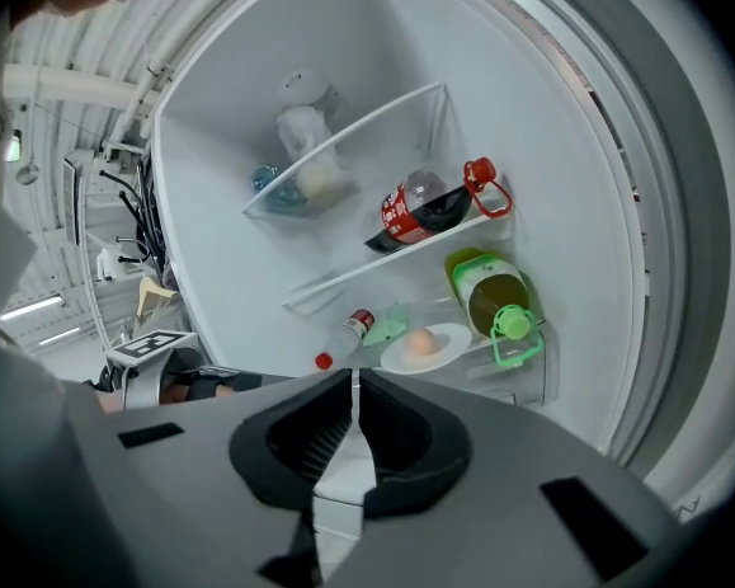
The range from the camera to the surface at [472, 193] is 18.8 centimeters.
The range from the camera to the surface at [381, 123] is 42.2 centimeters.
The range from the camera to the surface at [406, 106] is 38.3 centimeters.
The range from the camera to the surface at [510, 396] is 26.3 centimeters.
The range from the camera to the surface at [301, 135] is 31.8 centimeters.
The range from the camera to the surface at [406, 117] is 39.8 centimeters.
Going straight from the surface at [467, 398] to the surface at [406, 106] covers 63.3 centimeters.
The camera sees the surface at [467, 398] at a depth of 7.4 centimeters.
